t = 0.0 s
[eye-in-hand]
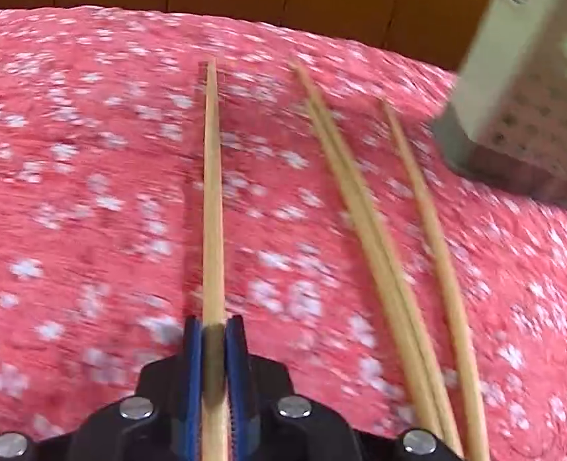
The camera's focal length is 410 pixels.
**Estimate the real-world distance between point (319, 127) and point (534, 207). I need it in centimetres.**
16.0 cm.

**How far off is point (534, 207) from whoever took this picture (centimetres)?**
24.1 cm.

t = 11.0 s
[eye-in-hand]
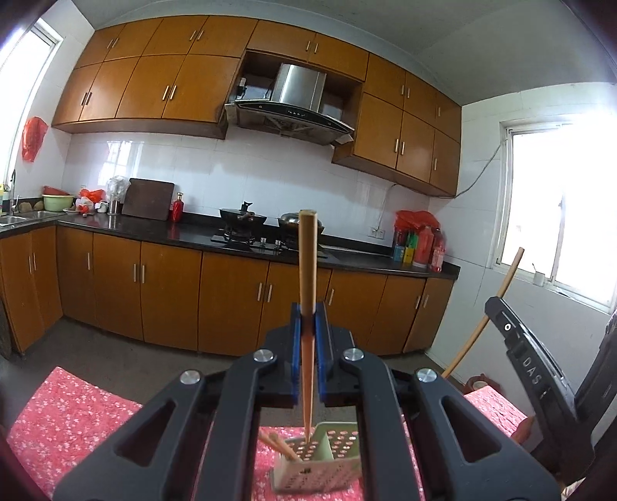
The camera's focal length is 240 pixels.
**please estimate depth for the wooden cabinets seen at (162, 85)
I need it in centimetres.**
108.7 cm.

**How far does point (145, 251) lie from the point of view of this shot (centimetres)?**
112.3 cm.

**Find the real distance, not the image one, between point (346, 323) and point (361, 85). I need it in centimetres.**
177.9 cm.

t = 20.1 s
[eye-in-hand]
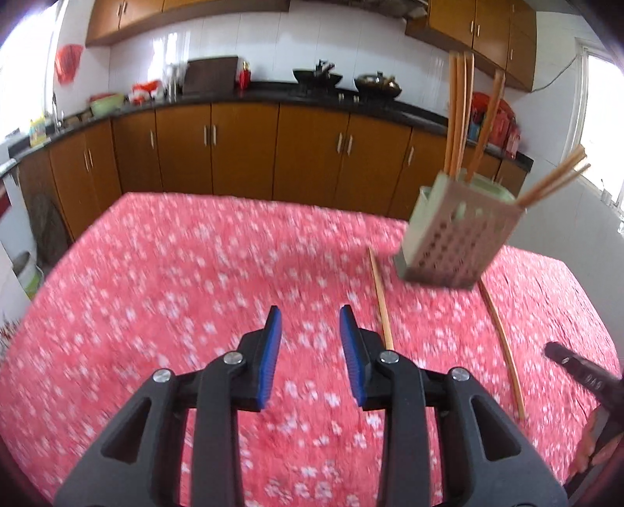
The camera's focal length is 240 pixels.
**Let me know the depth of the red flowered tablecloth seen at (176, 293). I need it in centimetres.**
22.6 cm.

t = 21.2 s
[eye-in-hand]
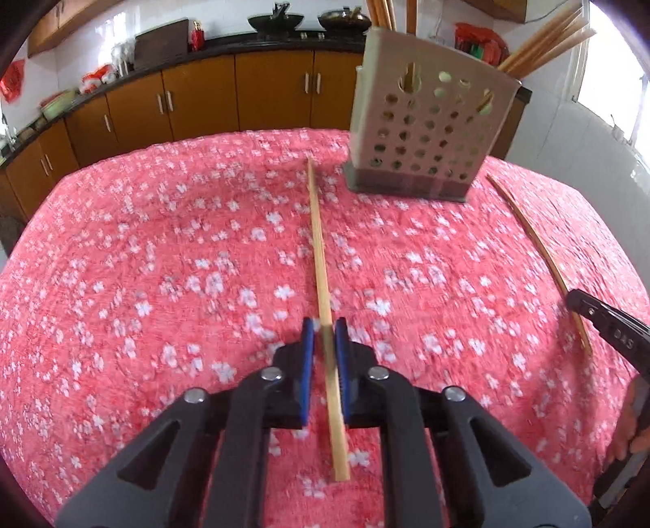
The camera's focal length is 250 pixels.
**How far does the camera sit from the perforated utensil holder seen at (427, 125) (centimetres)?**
16.6 cm.

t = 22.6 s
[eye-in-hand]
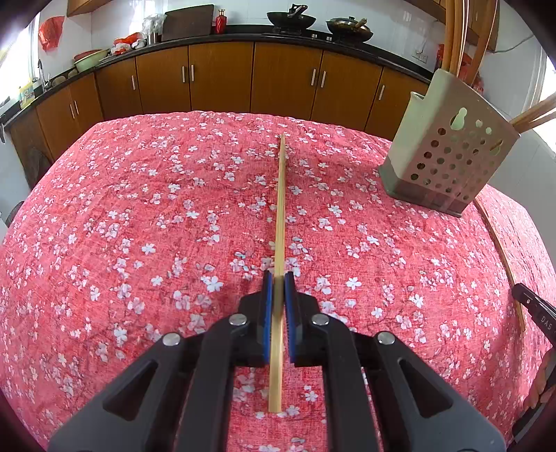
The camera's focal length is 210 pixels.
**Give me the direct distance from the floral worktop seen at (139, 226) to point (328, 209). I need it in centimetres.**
15.9 cm.

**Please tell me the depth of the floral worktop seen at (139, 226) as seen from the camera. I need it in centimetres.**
14.6 cm.

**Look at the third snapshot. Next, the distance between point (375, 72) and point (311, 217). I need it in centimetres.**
175.4 cm.

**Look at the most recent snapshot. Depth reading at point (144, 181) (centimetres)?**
17.8 cm.

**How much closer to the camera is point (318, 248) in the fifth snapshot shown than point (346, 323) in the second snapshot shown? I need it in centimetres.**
140.6 cm.

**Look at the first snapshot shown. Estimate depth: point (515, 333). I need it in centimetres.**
16.6 cm.

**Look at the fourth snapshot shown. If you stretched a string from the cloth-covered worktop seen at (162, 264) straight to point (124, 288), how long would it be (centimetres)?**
3.5 cm.

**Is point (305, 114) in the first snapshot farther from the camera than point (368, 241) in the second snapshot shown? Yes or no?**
No.

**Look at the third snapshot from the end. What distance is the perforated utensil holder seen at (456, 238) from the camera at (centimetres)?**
24.3 cm.

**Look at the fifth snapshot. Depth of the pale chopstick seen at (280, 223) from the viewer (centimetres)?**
15.0 cm.

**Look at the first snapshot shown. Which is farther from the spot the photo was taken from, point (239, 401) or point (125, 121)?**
Point (125, 121).

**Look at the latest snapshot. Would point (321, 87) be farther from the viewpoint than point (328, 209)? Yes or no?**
Yes.

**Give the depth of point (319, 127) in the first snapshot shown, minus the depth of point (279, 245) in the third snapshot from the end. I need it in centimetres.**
-9.0 cm.

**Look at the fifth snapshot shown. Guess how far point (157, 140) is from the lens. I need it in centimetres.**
22.7 cm.

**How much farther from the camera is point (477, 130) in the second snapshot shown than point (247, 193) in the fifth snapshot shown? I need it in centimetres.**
138.9 cm.

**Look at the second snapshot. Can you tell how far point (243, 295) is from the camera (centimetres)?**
133.3 cm.

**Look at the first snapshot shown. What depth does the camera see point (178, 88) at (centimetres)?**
21.7 cm.

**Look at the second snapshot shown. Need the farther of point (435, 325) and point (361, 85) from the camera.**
Point (435, 325).

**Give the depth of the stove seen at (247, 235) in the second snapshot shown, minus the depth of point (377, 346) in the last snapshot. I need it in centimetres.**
145.6 cm.

